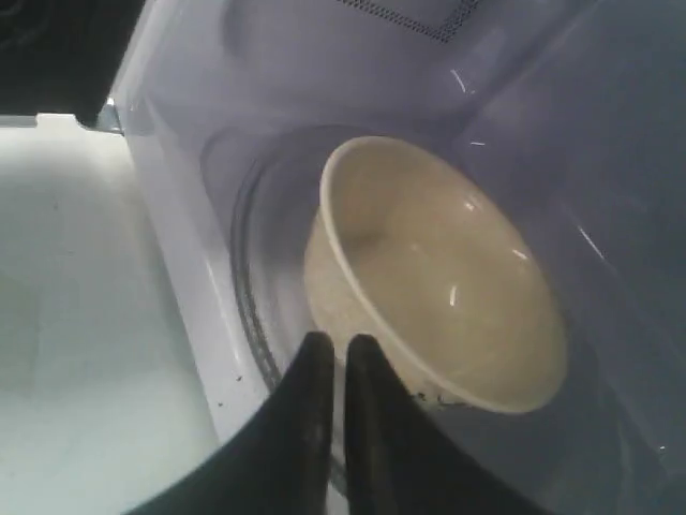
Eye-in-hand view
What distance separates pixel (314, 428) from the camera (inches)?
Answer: 3.1 inches.
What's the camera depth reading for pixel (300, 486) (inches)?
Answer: 2.5 inches.
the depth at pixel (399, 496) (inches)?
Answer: 2.4 inches.
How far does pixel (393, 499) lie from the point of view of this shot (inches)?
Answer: 2.4 inches.
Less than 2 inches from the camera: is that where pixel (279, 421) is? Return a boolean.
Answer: False
